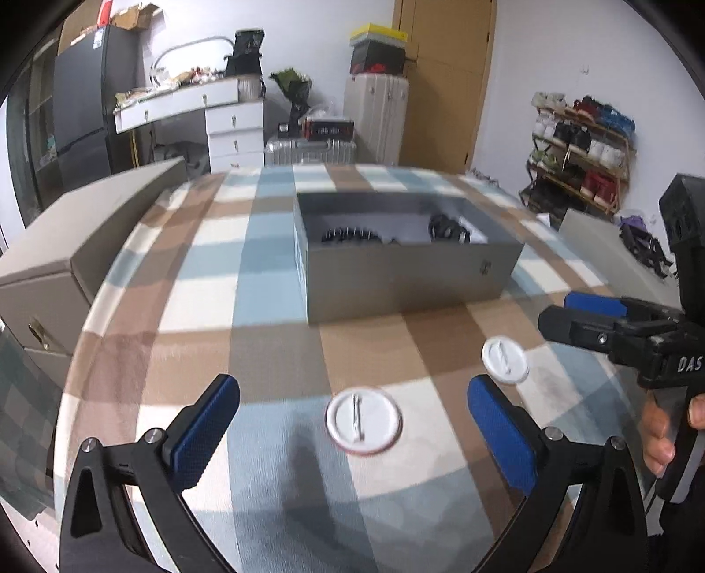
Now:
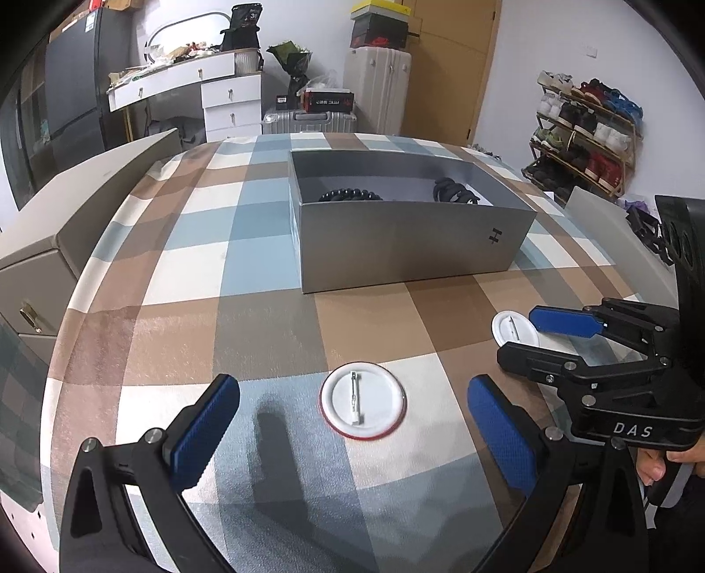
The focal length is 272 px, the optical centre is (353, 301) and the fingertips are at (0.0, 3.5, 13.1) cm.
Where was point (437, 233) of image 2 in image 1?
[430, 270]
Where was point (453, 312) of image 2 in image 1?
[446, 340]
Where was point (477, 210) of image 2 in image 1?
[468, 248]
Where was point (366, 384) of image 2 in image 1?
[366, 406]
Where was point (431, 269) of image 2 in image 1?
[426, 301]
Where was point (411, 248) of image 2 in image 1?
[407, 283]
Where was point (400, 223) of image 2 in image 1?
[397, 261]
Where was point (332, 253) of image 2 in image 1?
[335, 290]
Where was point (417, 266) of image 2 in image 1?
[413, 299]
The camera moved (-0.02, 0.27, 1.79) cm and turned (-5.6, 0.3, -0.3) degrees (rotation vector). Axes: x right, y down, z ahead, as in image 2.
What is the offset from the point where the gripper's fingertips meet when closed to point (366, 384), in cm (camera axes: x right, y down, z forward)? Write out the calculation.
Match in image 1: (366, 406)
Lens distortion: small
With the camera's turn undone = (366, 406) rotated by (5.6, -0.3, 0.3) degrees = (364, 377)
Disparity in y = 377 − 384 = -7 px, too small to triangulate
Estimated depth ≈ 13.4 cm
Right of the camera = (x − centre x) × depth / focal length = (366 − 353) × 13.4 / 272 = 0.6 cm
Down from the camera = (y − centre y) × depth / focal length = (384 − 301) × 13.4 / 272 = 4.1 cm
From the fingertips = (right, down, depth) − fingertips = (0.6, 4.1, 13.4) − (0.0, 3.5, 13.1) = (0.6, 0.6, 0.3) cm
Between the fingers? yes
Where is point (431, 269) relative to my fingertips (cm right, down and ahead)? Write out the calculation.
Match in image 1: (426, 301)
Lens distortion: small
With the camera's turn undone = (426, 301) rotated by (5.6, -0.3, 0.3) degrees = (425, 275)
Disparity in x = 425 − 431 = -6 px, too small to triangulate
Estimated depth ≈ 18.8 cm
Right of the camera ≈ 5.6 cm
Down from the camera ≈ -2.3 cm
From the fingertips = (right, down, depth) − fingertips = (5.6, -2.3, 18.8) − (0.0, 3.5, 13.1) = (5.6, -5.8, 5.7) cm
Between the fingers? no
